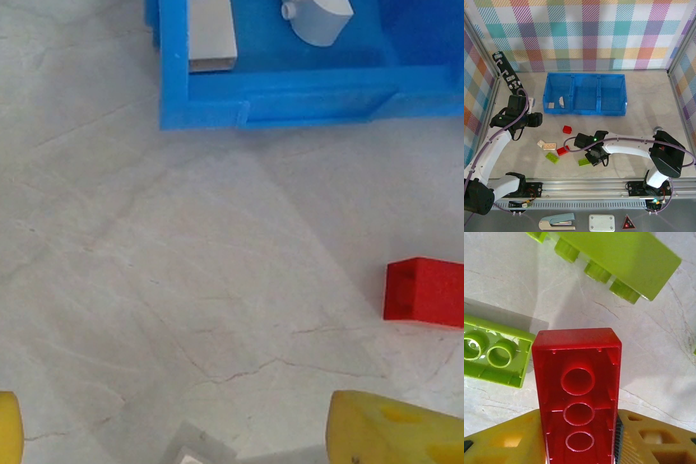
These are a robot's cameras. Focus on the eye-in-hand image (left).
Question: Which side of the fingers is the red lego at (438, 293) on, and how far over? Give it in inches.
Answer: Should be 5.2 in to the right.

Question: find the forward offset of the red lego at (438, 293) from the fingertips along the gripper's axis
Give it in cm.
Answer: Still 13.6 cm.

